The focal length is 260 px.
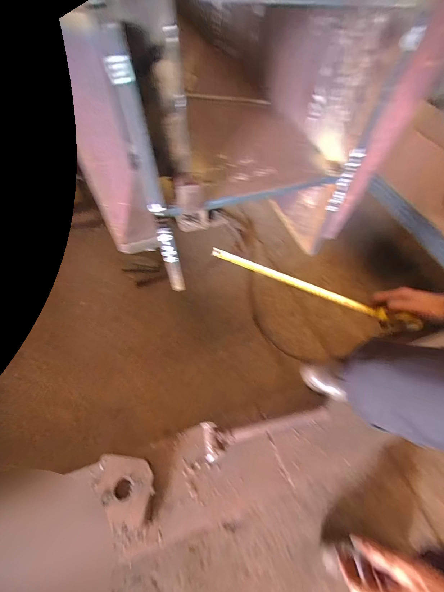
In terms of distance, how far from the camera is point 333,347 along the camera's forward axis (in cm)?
121.7

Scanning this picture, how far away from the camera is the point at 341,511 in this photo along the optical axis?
0.915m

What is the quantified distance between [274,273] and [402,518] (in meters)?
1.027

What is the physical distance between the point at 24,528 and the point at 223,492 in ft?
2.869

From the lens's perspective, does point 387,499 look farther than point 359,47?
Yes

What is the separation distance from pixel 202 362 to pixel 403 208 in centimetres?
109.7

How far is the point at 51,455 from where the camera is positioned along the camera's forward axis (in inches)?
37.21

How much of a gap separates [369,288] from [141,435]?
1348 millimetres

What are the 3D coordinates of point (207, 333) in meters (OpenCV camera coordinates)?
(-0.070, 0.185, 1.265)

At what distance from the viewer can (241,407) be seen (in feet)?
3.540

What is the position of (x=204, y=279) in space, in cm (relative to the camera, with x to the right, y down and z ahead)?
(-9.7, -9.2, 139.7)

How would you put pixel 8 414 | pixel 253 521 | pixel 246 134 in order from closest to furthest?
pixel 246 134
pixel 253 521
pixel 8 414

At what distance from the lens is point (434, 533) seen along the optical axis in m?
0.842

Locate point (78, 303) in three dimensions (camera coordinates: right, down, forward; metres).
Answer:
(-0.782, 0.038, 1.388)

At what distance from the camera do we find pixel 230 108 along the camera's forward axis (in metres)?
0.702

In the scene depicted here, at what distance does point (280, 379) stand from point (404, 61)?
3.464ft

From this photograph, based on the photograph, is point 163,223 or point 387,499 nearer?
point 163,223

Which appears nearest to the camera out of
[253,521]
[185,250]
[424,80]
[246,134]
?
[424,80]

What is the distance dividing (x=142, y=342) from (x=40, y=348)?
490 mm

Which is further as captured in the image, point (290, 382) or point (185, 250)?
point (185, 250)

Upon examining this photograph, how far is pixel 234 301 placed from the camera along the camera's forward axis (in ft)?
4.399

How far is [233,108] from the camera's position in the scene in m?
0.699

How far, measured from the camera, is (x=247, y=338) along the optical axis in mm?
1253
